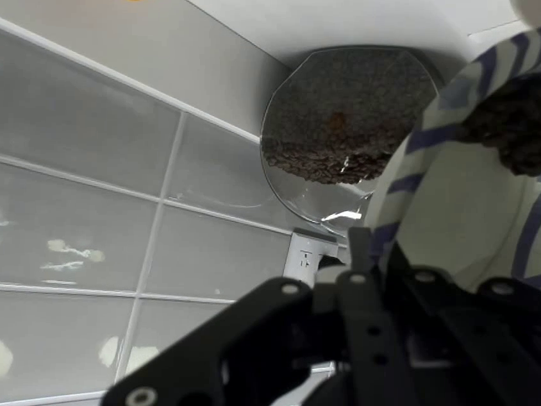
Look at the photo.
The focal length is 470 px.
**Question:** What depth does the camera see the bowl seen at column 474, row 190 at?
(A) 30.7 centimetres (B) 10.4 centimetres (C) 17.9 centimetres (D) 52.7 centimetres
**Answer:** (C)

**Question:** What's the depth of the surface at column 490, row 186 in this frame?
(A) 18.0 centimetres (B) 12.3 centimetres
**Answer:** (A)

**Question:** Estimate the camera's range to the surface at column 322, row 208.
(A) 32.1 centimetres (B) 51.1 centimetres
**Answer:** (B)

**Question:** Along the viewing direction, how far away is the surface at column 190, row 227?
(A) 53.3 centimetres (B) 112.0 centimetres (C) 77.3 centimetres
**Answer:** (A)

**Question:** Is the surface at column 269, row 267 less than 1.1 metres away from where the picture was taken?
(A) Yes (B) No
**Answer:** (A)

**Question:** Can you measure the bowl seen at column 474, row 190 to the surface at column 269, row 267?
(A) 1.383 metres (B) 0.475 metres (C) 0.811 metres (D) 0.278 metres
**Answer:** (B)

